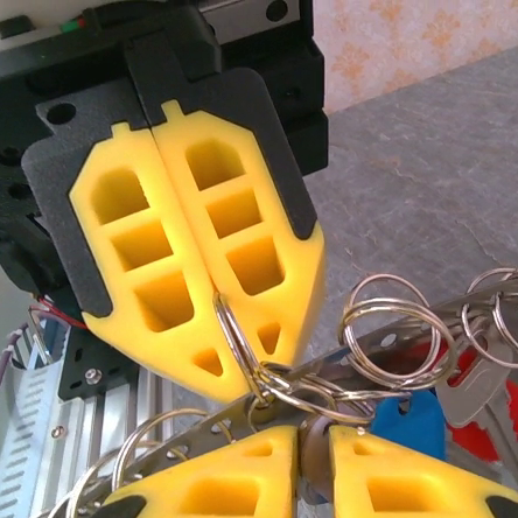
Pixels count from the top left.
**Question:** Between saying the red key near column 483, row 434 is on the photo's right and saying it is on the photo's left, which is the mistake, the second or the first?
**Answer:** the second

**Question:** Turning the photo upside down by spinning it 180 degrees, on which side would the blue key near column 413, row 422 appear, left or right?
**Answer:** left

